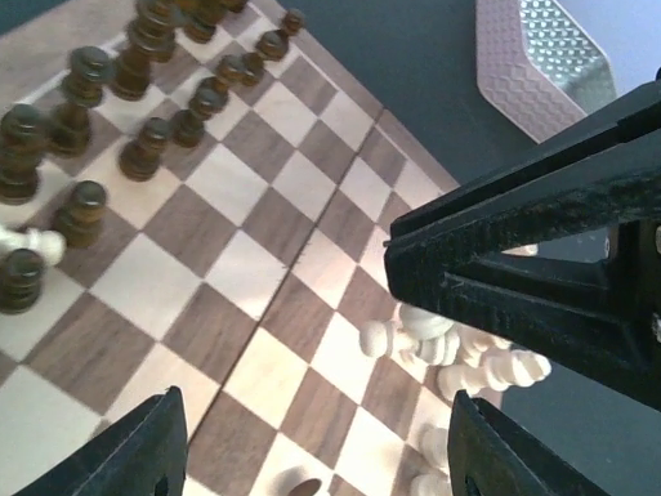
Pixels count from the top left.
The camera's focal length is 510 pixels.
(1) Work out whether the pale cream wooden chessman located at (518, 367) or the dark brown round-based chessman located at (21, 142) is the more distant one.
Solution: The pale cream wooden chessman.
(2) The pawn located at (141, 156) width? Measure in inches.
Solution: 0.5 inches.
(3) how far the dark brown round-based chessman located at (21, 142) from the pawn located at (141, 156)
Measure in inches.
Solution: 1.9 inches.
